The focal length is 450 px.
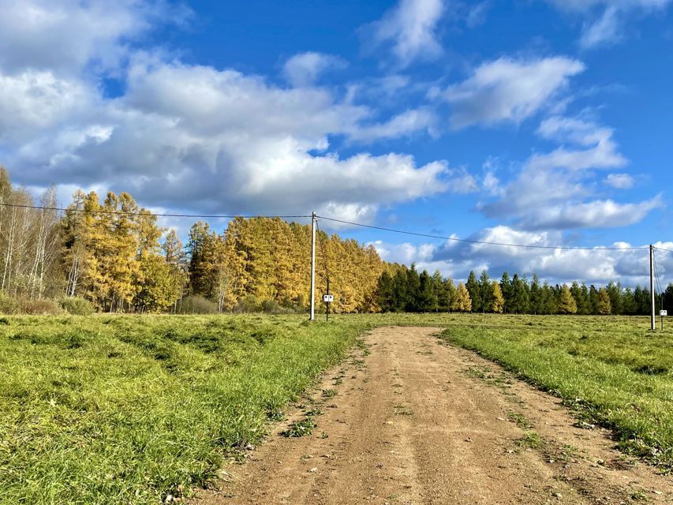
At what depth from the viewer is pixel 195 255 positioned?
7318 centimetres

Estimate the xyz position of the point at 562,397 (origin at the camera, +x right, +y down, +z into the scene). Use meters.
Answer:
(5.08, 3.26, 9.90)

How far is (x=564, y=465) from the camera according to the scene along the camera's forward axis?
5.76 metres

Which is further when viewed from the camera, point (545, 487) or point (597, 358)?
point (597, 358)

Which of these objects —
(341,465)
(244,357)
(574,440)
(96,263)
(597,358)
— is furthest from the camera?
(96,263)

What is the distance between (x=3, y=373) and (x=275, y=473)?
695 centimetres

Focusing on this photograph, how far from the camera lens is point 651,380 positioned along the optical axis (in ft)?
39.3

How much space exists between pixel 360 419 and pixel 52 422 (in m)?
4.86

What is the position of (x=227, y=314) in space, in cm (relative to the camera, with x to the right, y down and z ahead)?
(-1072, 614, 4476)

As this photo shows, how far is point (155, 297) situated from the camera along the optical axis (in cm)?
5402

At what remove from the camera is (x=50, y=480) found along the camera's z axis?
186 inches

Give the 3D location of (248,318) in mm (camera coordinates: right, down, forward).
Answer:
(-6409, 4858, 33238)

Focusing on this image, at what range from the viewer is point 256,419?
766 cm

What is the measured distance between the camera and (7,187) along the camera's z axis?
4541 centimetres

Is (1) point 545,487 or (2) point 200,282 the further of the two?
(2) point 200,282

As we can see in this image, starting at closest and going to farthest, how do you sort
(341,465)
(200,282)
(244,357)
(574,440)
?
(341,465) < (574,440) < (244,357) < (200,282)

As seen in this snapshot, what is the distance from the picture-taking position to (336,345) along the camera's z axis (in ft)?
64.0

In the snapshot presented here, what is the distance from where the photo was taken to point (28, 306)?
109 feet

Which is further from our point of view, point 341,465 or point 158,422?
point 158,422

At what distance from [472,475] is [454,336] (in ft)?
66.8

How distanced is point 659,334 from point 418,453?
120 feet

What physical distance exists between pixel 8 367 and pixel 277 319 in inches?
971

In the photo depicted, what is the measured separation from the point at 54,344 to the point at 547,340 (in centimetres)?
2283
